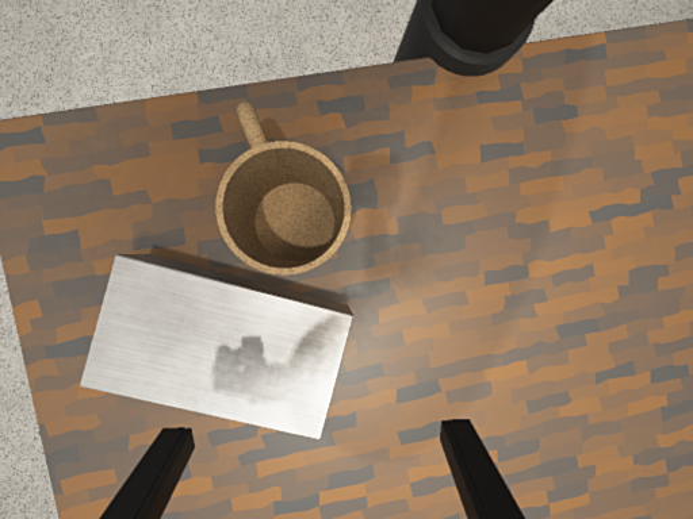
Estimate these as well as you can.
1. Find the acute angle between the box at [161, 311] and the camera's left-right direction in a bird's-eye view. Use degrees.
about 15°
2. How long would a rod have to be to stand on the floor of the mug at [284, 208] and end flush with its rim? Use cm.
about 7.8 centimeters
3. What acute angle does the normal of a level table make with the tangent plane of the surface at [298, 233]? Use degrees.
about 90°
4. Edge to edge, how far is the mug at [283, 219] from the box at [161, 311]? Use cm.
about 1.7 centimeters
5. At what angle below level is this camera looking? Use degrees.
about 85°
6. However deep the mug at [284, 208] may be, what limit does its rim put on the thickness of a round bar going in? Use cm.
about 6.3 centimeters
